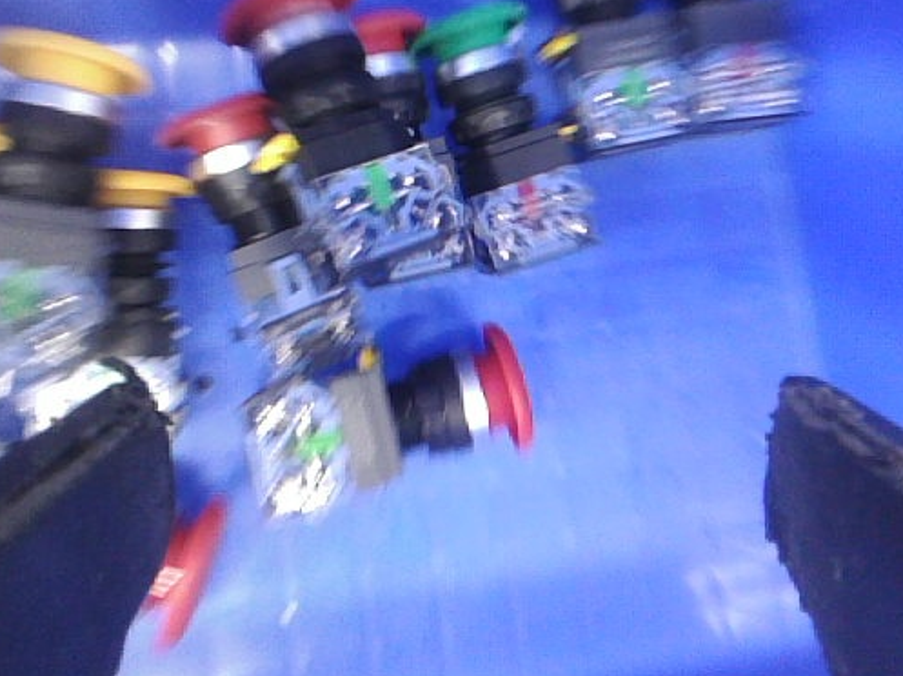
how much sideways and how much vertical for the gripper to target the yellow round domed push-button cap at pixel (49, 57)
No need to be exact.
left: 0.09m, then up: 0.04m

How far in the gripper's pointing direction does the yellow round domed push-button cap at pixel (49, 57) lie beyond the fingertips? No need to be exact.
0.11m

